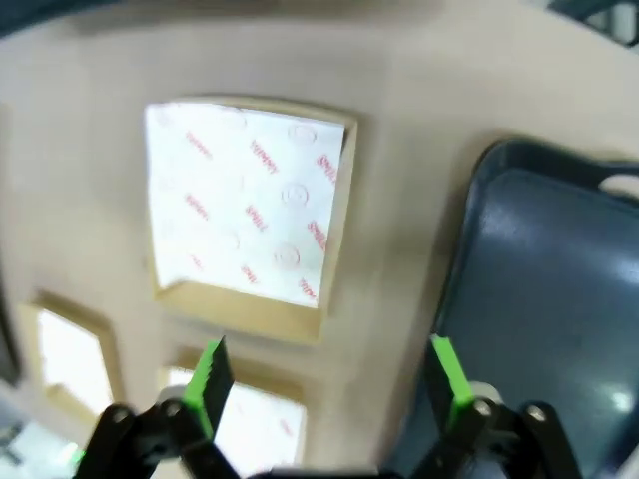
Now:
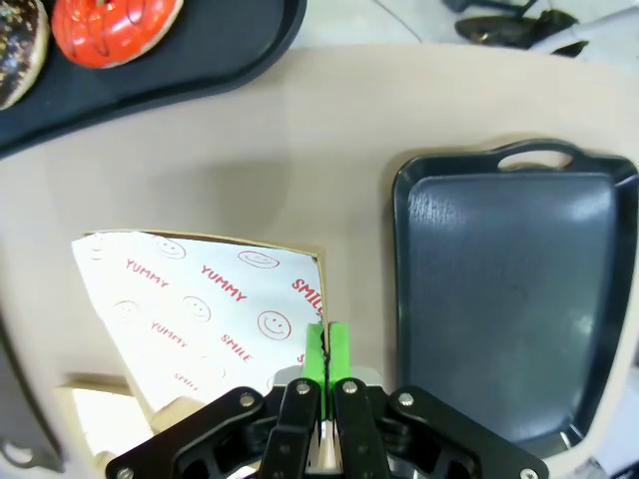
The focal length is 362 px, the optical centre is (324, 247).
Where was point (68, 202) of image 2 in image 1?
[79, 96]
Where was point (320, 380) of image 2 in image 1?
on the gripper
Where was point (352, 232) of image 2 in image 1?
[407, 211]
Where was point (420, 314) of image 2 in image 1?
[458, 338]
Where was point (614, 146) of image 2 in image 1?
out of view
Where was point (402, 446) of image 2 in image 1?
on the gripper
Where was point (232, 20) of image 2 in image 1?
out of view
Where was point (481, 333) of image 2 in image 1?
[519, 379]
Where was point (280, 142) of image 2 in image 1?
[344, 74]
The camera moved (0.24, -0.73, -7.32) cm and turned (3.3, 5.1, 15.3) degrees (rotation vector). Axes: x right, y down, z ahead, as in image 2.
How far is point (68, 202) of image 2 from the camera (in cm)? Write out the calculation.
Same point in image 1: (79, 96)
Lens distortion: too large to triangulate
Depth by eye ≈ 29.7 cm
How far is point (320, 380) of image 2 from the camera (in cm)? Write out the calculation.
Same point in image 1: it moves with the camera, so can't triangulate
Depth by eye ≈ 10.9 cm
